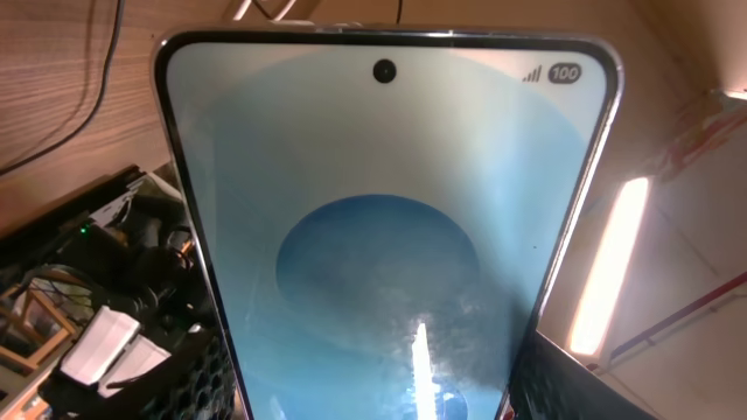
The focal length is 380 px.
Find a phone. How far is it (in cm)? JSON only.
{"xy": [388, 151], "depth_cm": 6.4}
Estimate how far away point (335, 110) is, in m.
0.06
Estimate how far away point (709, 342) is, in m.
1.80
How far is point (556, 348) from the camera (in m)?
0.08
